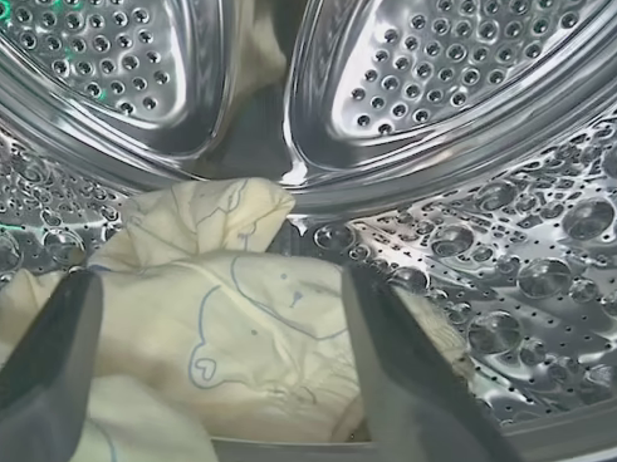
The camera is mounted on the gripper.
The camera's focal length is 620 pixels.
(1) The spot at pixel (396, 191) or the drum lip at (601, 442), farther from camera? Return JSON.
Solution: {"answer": "spot at pixel (396, 191)"}
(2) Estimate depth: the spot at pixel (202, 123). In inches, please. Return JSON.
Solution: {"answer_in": 16.7}
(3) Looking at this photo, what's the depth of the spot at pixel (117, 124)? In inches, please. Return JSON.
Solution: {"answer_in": 16.6}
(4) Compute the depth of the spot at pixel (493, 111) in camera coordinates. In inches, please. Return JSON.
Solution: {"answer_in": 16.5}
